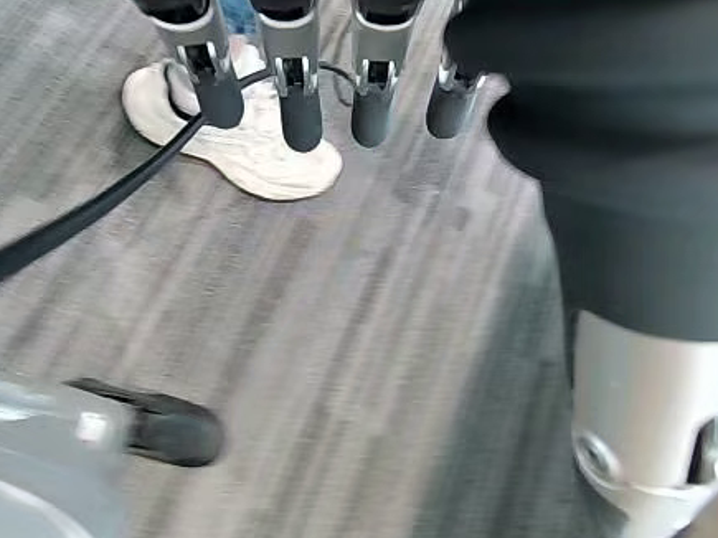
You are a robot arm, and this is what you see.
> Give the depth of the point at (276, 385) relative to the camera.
Close to 58.6 centimetres.
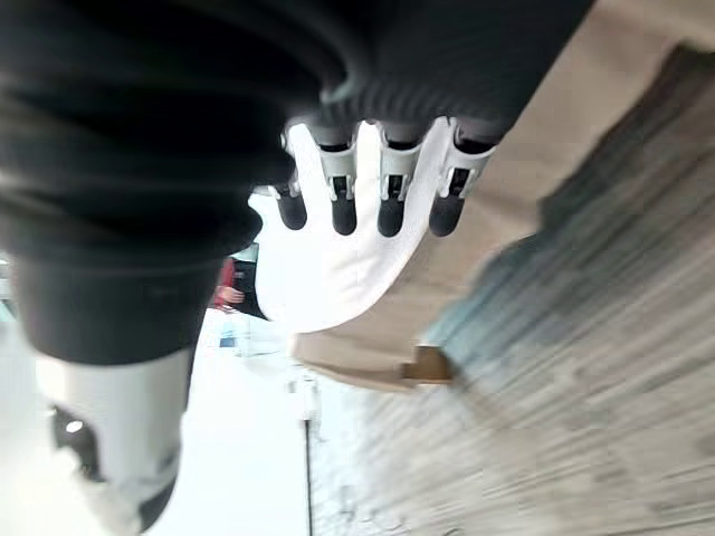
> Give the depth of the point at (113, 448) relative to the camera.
Close to 7.2 centimetres.
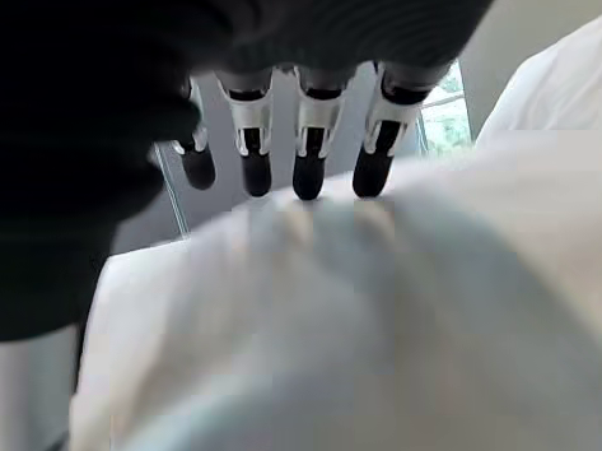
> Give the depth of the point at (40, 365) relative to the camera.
Close to 6.0 centimetres.
